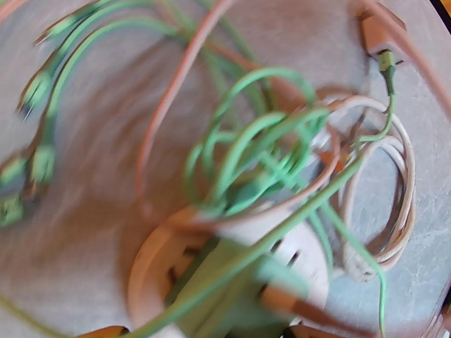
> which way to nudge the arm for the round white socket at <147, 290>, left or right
left
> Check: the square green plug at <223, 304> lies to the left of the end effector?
nope
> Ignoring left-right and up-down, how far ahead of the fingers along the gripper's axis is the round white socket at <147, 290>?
3.2 cm
